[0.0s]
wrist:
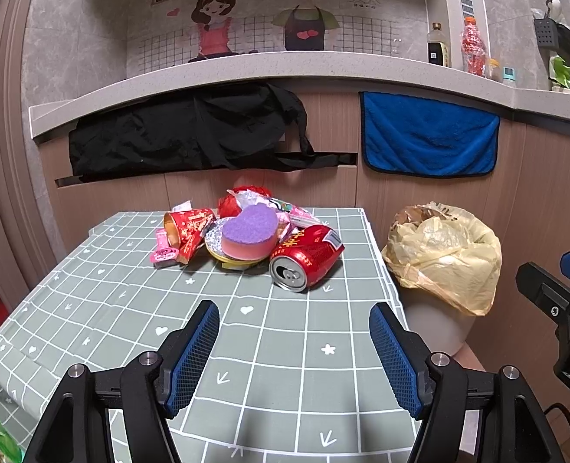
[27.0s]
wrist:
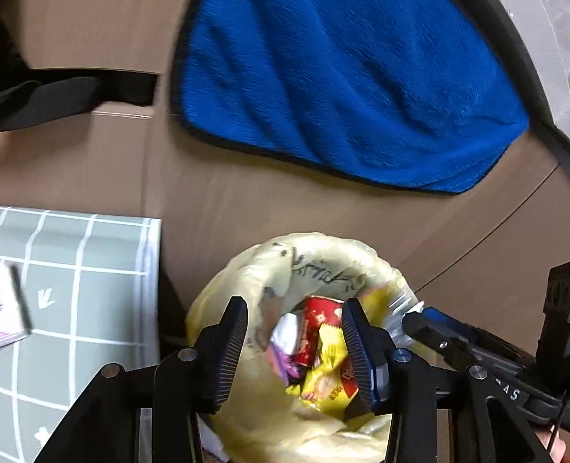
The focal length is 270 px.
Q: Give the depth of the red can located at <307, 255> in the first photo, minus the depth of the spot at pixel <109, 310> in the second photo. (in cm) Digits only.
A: 17.2
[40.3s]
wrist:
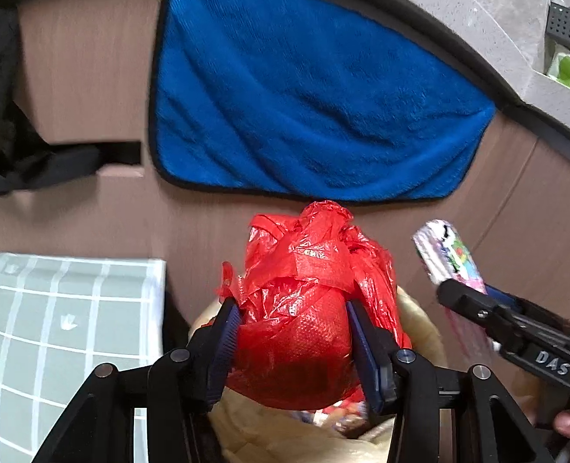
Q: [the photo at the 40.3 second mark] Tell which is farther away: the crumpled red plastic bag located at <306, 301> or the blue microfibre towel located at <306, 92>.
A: blue microfibre towel
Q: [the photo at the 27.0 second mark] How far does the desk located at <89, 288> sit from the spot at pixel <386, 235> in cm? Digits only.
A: 33.7
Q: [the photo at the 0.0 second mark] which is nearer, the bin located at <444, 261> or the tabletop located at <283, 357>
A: tabletop
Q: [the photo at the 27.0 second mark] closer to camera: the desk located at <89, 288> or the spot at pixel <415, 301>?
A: desk located at <89, 288>
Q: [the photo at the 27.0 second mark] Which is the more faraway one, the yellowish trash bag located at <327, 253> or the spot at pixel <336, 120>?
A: yellowish trash bag located at <327, 253>
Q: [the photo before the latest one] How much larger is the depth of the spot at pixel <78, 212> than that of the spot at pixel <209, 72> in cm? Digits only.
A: 5.4
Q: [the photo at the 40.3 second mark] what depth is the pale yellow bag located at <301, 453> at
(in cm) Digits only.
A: 13.7
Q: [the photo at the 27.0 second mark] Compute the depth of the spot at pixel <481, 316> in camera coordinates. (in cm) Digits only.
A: 30.0
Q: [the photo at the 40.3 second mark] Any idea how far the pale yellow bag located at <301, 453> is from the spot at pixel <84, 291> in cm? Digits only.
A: 22.3
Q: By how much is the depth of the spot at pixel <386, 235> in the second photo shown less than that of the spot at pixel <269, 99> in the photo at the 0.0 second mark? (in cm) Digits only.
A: 14.0
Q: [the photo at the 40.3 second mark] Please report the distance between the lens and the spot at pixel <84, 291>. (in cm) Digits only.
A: 18.8
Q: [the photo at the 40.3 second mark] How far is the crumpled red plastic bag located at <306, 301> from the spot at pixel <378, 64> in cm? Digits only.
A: 18.7
